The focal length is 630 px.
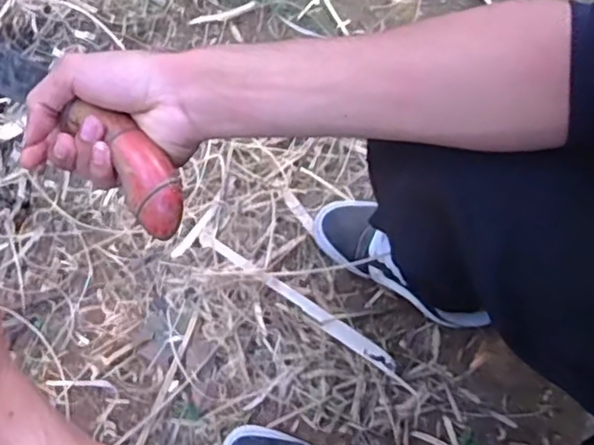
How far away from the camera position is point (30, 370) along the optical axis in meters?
0.871

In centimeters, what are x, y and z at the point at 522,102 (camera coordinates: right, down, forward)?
(13.4, -7.2, 37.8)

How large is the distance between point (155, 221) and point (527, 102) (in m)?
0.235

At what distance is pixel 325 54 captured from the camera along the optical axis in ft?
1.237

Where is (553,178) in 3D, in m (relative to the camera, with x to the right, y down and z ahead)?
(0.174, -0.030, 0.431)

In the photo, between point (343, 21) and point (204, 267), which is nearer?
point (204, 267)

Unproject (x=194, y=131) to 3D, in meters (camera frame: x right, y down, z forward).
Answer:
(-0.063, -0.056, 0.383)

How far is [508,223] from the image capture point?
463mm

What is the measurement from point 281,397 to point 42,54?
2.168ft

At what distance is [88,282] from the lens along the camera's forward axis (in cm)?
89.9

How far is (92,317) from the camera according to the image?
88.3 centimetres

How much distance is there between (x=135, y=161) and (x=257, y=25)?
0.704m

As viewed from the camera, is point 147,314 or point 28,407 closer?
point 28,407

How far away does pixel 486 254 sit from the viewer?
1.590 ft

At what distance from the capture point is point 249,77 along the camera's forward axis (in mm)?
375

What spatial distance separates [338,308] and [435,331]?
14.0cm

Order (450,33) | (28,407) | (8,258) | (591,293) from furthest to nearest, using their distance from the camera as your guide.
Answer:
(8,258)
(591,293)
(450,33)
(28,407)

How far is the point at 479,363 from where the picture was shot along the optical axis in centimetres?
87.4

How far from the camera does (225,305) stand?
2.834ft

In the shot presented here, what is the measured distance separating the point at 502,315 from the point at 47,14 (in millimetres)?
857

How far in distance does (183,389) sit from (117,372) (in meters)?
0.094

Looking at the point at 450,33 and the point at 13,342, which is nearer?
the point at 450,33

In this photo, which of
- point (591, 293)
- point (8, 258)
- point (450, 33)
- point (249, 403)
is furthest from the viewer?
point (8, 258)
